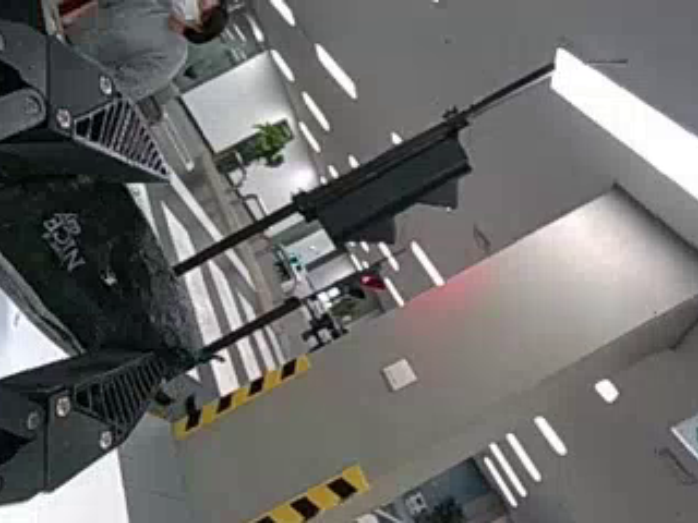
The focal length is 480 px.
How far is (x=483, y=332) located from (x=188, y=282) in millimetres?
2732

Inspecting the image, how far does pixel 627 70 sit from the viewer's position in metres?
2.23

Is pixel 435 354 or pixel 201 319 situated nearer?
pixel 435 354

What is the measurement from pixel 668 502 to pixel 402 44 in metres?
4.57

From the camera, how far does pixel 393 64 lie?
4.83 m

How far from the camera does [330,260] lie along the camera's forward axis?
34.690 ft

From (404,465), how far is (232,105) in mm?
8113

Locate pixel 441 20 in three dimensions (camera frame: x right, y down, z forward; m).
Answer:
(0.707, -1.858, 3.662)

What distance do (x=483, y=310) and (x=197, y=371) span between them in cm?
197.9

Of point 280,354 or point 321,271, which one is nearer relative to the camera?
point 280,354

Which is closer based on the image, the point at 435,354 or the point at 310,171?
the point at 435,354

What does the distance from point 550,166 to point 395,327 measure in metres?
1.58

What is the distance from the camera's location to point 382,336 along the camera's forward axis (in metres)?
2.46

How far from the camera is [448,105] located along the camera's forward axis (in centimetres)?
419.2

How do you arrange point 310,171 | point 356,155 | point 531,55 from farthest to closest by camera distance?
point 310,171, point 356,155, point 531,55

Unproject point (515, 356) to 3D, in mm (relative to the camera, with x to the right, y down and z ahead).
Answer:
(776, 445, 2260)

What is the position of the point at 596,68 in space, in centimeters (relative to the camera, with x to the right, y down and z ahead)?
(116.2, -91.2, 227.8)

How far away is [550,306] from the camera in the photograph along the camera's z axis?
2350mm

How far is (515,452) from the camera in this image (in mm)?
7487

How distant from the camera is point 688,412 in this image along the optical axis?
309.7cm

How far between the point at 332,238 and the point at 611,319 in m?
1.35

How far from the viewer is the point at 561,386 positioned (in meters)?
2.43

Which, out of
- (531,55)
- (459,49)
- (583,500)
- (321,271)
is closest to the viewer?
(531,55)
